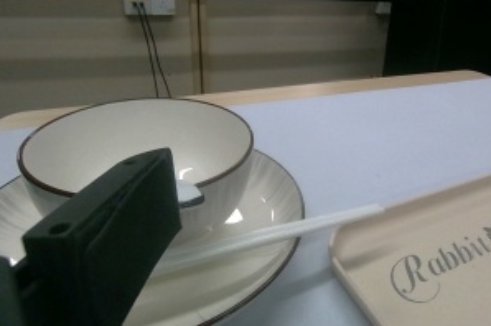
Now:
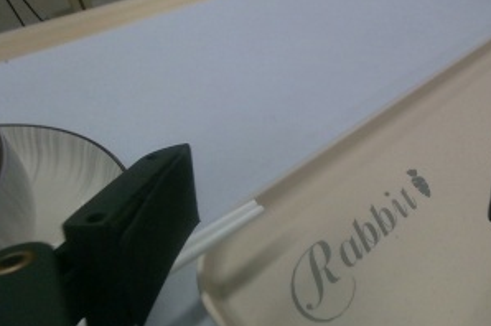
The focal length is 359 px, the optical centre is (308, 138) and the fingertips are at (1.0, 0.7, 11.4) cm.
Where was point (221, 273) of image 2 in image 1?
[341, 255]
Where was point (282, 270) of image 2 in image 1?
[384, 265]
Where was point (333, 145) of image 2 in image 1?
[427, 196]
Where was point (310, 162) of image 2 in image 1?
[409, 202]
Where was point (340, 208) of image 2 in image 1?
[429, 238]
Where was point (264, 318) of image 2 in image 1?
[371, 288]
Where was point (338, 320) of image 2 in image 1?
[425, 304]
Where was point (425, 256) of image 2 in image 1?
out of view
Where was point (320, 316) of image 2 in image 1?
[412, 298]
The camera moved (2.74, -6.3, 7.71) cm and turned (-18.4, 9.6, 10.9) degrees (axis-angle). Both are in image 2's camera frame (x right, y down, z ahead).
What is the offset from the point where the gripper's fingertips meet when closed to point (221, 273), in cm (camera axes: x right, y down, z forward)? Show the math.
Same point in image 1: (341, 255)
Lens distortion: small
With the camera's turn undone = (341, 255) rotated by (18.4, -9.6, -10.9) degrees = (290, 134)
Shift in y = 134 - 273 = -139 px
Pixels from centre = 134 - 138 = -4 px
Depth = (focal length · move down - pixels from centre · move ahead) / shift = (359 · (-6.3) - (-4) · 7.71) / (-139) = (-2261.7 - (-30.84)) / (-139) = -2230.86 / (-139) = 16.0 cm
Right of the camera = (x - centre x) · depth / focal length = (221 - 308) · 16.0 / 359 = -3.9 cm
Down from the camera = (y - centre y) · depth / focal length = (273 - 138) · 16.0 / 359 = 6.0 cm
From the fingertips = (right, down, depth) - fingertips = (-3.9, 6.0, 16.0) - (1.0, 0.7, 11.4) = (-4.9, 5.3, 4.6) cm
If I closed now, would that point be between the fingertips? no
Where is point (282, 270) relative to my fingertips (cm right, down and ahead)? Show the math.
Same point in image 1: (384, 265)
Lens distortion: small
With the camera's turn undone = (384, 265) rotated by (18.4, -9.6, -10.9) degrees = (331, 134)
Shift in y = 134 - 270 = -136 px
Pixels from centre = 134 - 138 = -4 px
Depth = (focal length · move down - pixels from centre · move ahead) / shift = (359 · (-6.3) - (-4) · 7.71) / (-136) = (-2261.7 - (-30.84)) / (-136) = -2230.86 / (-136) = 16.4 cm
Right of the camera = (x - centre x) · depth / focal length = (282 - 308) · 16.4 / 359 = -1.2 cm
Down from the camera = (y - centre y) · depth / focal length = (270 - 138) · 16.4 / 359 = 6.0 cm
From the fingertips = (right, down, depth) - fingertips = (-1.2, 6.0, 16.4) - (1.0, 0.7, 11.4) = (-2.2, 5.3, 5.0) cm
If I closed now, would that point be between the fingertips? no
